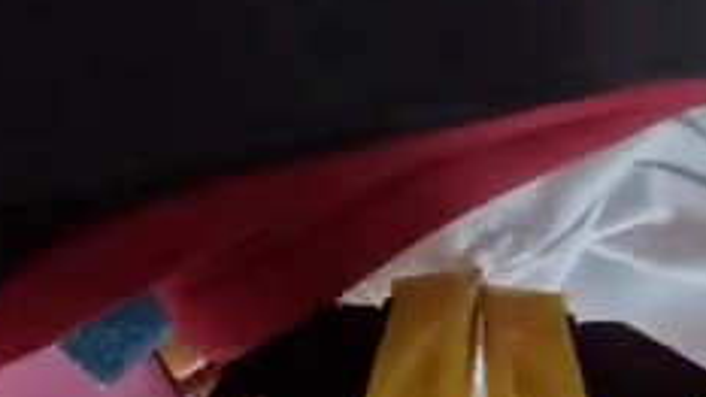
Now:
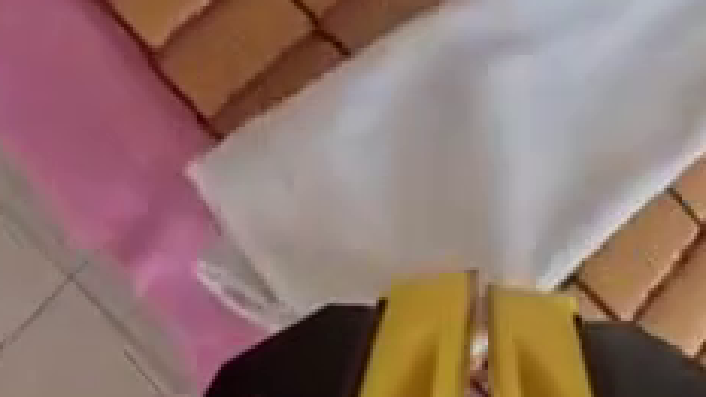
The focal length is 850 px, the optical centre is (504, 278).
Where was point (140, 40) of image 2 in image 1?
out of view
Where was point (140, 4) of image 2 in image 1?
out of view
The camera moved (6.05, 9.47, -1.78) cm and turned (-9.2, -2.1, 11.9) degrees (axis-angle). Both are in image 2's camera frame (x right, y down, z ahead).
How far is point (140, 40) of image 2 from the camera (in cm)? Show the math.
Same point in image 1: out of view, so can't triangulate
Depth by eye ≈ 19.6 cm
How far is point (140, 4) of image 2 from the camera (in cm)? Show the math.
Same point in image 1: out of view, so can't triangulate
Depth by eye ≈ 19.4 cm
